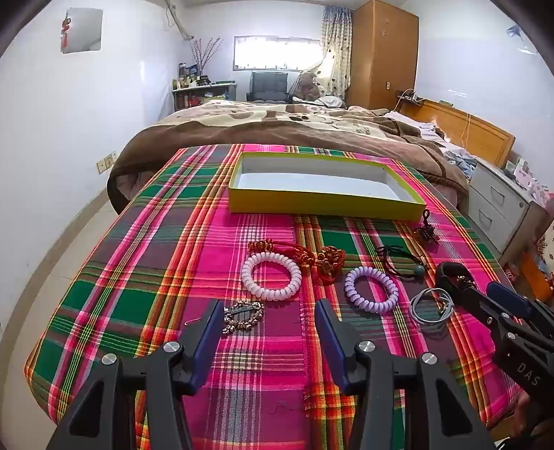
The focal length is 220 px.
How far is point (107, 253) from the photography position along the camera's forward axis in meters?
0.197

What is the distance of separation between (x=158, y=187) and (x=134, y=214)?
0.075m

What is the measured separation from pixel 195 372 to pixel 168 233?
202 mm

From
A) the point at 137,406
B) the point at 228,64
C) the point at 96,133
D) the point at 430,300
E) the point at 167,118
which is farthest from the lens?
the point at 228,64

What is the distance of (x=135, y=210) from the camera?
0.265 meters

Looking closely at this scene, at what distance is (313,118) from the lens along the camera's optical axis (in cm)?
112.9

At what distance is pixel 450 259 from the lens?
227mm

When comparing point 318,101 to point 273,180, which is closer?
point 273,180

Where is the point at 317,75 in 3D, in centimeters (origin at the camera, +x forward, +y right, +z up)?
(240.2, 53.8, 198.2)

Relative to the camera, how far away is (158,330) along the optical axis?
139 millimetres

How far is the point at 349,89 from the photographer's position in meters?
2.372

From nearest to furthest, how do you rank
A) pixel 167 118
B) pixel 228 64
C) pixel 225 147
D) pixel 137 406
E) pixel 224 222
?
pixel 137 406
pixel 224 222
pixel 225 147
pixel 167 118
pixel 228 64

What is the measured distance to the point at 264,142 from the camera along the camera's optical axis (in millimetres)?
798

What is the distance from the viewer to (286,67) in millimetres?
2450

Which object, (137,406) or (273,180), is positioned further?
(273,180)

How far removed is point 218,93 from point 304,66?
1.194 meters

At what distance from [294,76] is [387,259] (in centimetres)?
298.9

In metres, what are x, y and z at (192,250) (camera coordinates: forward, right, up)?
(0.215, -0.087, -0.025)

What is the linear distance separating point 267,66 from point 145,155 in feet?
8.441

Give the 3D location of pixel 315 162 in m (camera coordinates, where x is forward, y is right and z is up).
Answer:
(0.382, 0.068, 0.112)

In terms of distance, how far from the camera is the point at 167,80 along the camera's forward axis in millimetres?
1939

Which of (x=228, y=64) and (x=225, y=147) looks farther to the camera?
(x=228, y=64)

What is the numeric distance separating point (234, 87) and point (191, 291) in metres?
2.999
